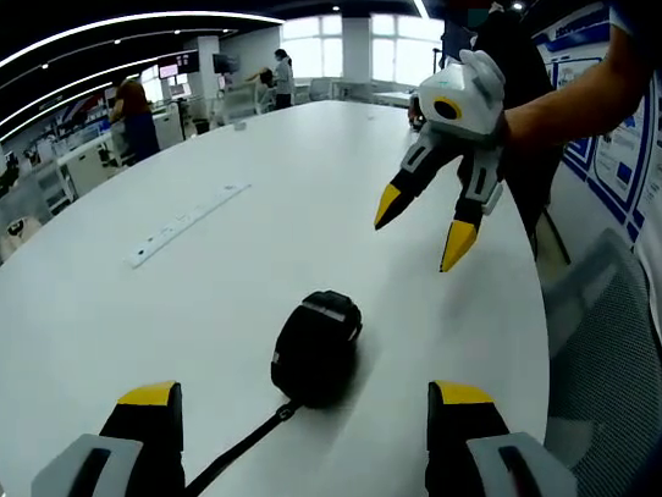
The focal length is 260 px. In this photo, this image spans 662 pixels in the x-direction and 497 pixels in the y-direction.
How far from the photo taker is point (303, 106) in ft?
4.939

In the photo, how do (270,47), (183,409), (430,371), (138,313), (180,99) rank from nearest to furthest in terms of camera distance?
(183,409), (430,371), (138,313), (180,99), (270,47)

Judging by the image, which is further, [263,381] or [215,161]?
[215,161]

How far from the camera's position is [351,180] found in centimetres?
54.3

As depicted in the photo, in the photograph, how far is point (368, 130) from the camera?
37.81 inches

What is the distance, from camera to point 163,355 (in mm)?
212

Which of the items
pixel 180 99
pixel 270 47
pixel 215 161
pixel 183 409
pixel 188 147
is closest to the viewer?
pixel 183 409

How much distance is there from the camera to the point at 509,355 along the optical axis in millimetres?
221

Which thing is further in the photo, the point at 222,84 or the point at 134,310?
the point at 222,84

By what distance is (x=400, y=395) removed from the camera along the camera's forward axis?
19.9 centimetres

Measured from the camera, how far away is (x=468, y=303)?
282 mm

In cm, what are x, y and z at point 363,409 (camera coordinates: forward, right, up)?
(18.9, 2.9, -13.6)

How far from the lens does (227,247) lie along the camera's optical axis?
1.162 ft

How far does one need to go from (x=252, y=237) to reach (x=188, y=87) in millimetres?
4439

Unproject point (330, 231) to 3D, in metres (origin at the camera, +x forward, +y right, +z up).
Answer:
(0.389, -0.001, 0.026)

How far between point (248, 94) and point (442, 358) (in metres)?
3.716

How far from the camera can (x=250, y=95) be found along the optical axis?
2.975 m

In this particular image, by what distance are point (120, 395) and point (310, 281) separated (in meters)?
0.258

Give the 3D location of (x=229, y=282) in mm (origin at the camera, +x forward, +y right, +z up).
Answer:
(299, -125, -41)

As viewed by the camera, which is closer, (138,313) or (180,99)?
(138,313)

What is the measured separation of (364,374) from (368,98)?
5597 mm

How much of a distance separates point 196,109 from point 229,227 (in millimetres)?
4170

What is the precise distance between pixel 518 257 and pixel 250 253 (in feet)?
1.407
